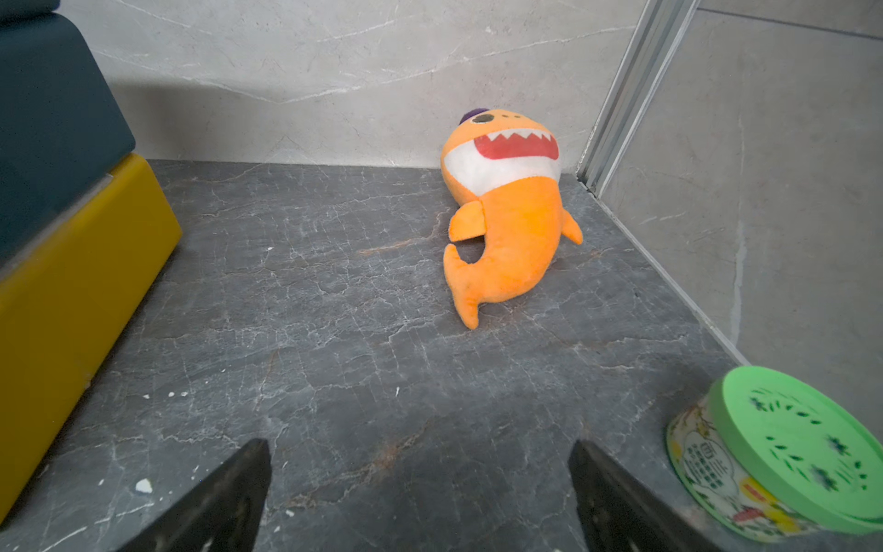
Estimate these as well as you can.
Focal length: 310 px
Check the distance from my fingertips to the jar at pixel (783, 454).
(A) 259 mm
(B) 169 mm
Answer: (B)
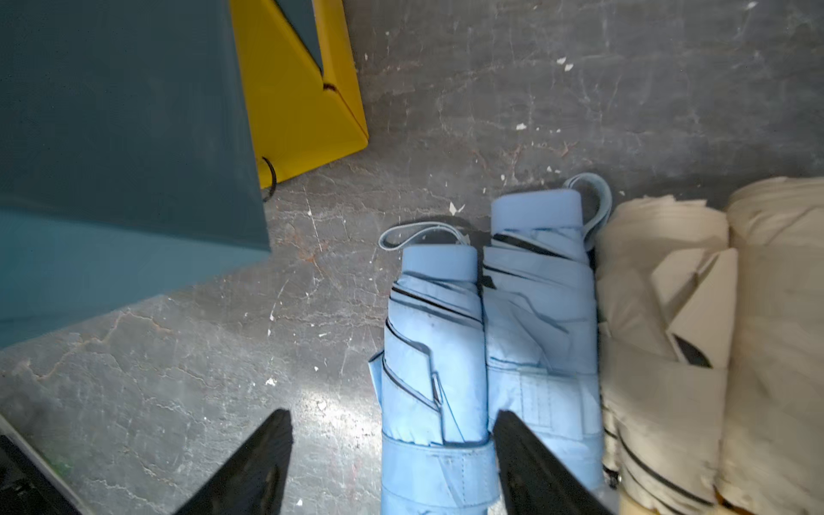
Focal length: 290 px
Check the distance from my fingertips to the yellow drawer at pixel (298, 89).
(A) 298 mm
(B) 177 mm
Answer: (B)
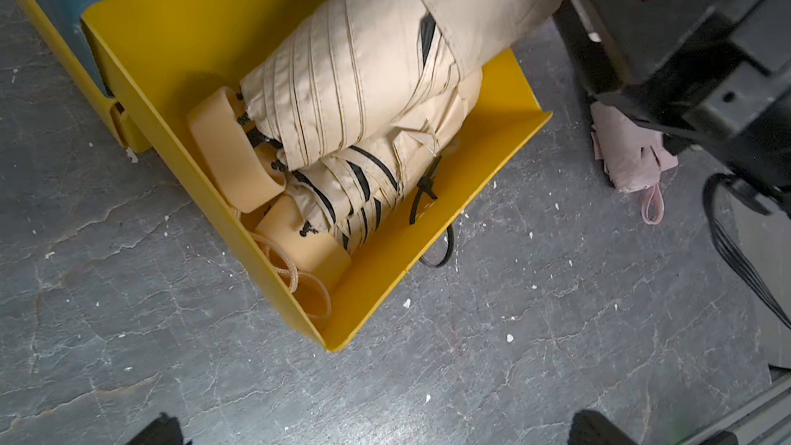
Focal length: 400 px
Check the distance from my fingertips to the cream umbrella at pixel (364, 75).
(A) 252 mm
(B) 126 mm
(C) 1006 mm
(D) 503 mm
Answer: (B)
